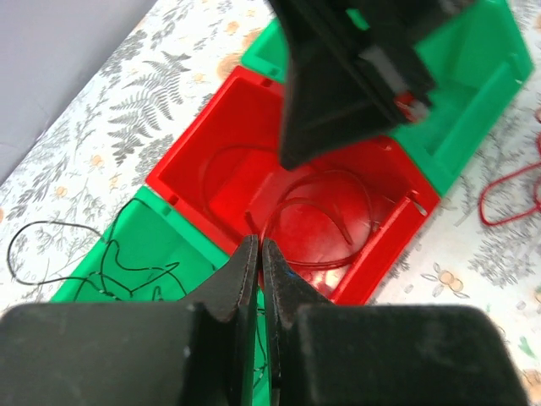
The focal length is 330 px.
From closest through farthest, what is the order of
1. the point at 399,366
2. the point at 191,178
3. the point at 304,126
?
the point at 399,366 < the point at 304,126 < the point at 191,178

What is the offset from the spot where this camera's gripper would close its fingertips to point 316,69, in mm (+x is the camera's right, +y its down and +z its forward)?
(28, -87, 18)

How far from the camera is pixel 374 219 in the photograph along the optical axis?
26.6 centimetres

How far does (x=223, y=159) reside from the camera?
298mm

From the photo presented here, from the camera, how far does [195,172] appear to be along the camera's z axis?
0.918 feet

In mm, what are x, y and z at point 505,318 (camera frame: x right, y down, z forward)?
(166, 77, 224)

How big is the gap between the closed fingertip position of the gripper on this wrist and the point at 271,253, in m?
0.03

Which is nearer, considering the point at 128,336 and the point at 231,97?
the point at 128,336

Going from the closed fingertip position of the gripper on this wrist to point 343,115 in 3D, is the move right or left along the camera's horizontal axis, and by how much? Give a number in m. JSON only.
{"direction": "right", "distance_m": 0.046}

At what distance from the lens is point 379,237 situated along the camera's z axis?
0.722 feet

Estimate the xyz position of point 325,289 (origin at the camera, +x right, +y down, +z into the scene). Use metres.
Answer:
(0.049, 0.066, 0.260)

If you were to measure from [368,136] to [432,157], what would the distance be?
6.3cm

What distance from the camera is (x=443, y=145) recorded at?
0.23 m

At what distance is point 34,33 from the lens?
14.57 inches

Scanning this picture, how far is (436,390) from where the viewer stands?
0.095 ft

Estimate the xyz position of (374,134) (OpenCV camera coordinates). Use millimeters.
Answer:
(61, -40, 182)

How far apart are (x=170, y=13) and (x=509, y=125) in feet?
1.33

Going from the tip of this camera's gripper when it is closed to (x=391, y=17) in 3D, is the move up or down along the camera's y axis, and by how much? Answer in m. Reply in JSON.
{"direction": "up", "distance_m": 0.090}

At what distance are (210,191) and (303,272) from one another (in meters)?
0.11

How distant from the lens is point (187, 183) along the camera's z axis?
0.906 feet

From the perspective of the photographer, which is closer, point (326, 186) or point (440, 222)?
point (440, 222)

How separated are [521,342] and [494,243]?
0.07m

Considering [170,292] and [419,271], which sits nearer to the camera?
[419,271]

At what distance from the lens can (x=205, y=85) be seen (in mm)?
373

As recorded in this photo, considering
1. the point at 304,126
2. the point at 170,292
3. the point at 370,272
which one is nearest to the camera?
the point at 304,126

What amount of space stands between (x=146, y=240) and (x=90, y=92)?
272 mm

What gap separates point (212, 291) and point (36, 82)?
445mm
